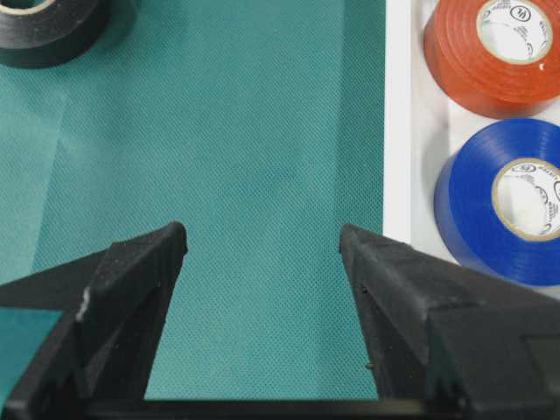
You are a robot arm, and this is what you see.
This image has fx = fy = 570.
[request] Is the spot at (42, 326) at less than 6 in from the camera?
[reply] Yes.
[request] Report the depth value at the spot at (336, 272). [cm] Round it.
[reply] Depth: 25 cm.
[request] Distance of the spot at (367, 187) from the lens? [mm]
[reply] 260 mm or so.
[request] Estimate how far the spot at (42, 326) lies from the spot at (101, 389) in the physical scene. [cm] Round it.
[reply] Close to 4 cm.
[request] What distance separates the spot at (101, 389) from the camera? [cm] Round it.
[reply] Roughly 12 cm from the viewpoint.
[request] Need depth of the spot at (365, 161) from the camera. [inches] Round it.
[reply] The spot at (365, 161) sits about 10 in away.
